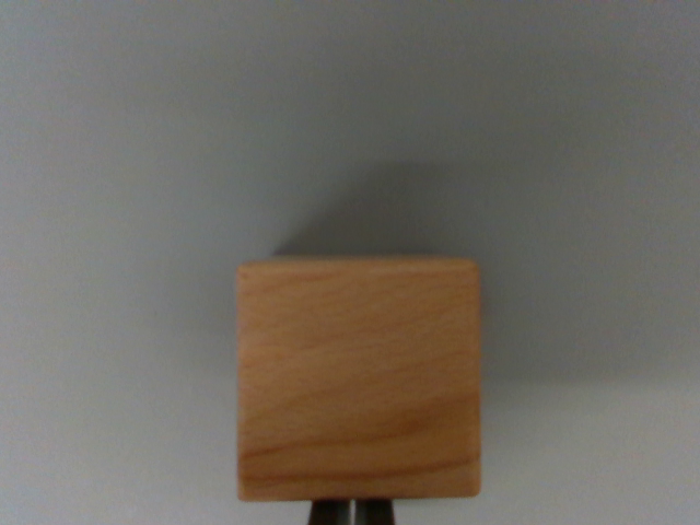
Determine the physical width of the light wooden cube. I need it in meters. No need to be exact.
The width across the light wooden cube works out to 0.04 m.
